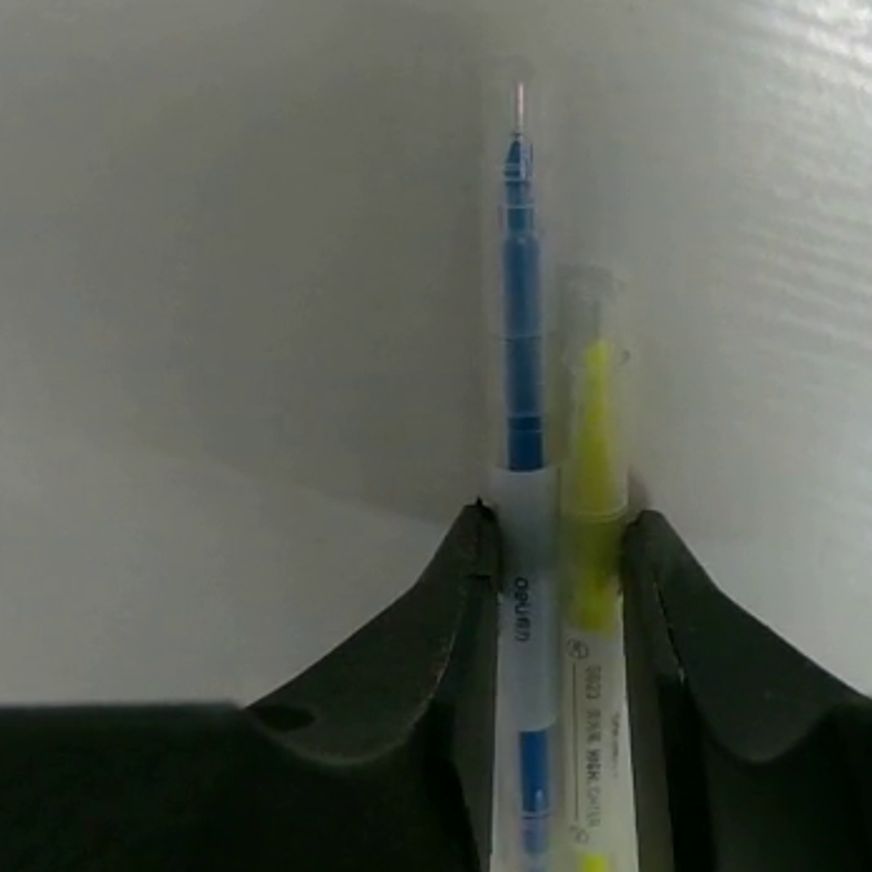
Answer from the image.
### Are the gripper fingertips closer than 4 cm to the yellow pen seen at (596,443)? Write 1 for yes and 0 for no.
1

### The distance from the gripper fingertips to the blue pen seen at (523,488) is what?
Distance is 0.4 in.

